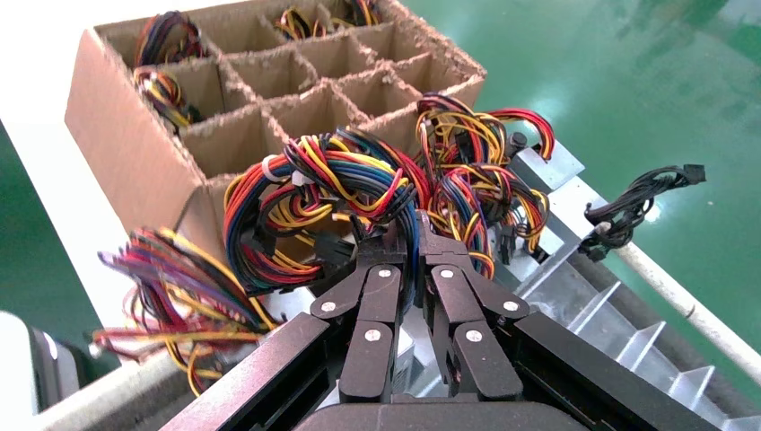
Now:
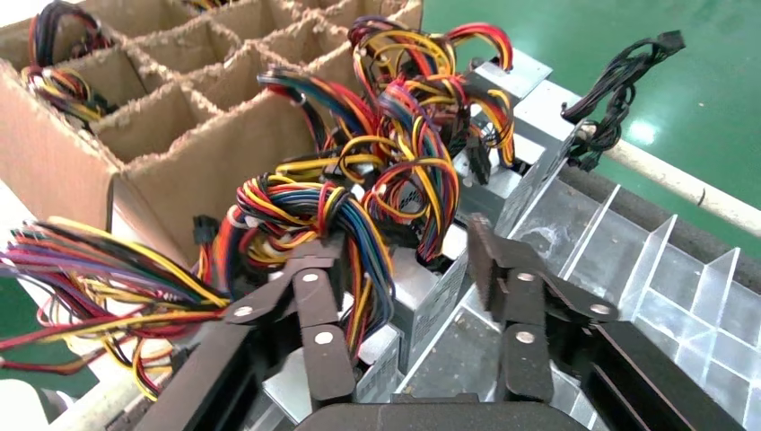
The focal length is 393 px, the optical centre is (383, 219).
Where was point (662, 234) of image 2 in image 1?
[649, 336]
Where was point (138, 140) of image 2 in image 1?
[213, 149]
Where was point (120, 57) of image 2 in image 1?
[212, 68]
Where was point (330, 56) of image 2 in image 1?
[396, 114]
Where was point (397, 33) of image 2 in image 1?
[461, 116]
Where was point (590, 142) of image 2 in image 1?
[603, 237]
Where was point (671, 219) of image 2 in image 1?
[659, 324]
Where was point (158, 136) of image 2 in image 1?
[229, 149]
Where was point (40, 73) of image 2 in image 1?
[149, 75]
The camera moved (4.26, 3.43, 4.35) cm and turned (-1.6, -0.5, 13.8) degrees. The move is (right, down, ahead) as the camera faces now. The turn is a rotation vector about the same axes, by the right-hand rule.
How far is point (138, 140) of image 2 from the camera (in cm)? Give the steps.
In image 1: (213, 149)
Lens distortion: small
Without the rotation = (213, 149) rotated by (1.6, 0.5, -13.8) degrees = (203, 180)
Shift in x = 203 - 138 = 65 px
Pixels from centre = 203 - 383 = -180 px
Depth = (focal length * move right - pixels from centre * move ahead) / shift = (393 * 4.26 - (-180) * 4.35) / 65 = (1674.18 - (-783)) / 65 = 2457.18 / 65 = 37.8 cm
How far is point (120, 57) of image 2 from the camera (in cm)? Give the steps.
In image 1: (212, 68)
Lens distortion: small
Without the rotation = (212, 68) rotated by (1.6, 0.5, -13.8) degrees = (182, 101)
Shift in x = 182 - 120 = 62 px
Pixels from centre = 182 - 383 = -201 px
Depth = (focal length * move right - pixels from centre * move ahead) / shift = (393 * 4.26 - (-201) * 4.35) / 62 = (1674.18 - (-874.35)) / 62 = 2548.53 / 62 = 41.1 cm
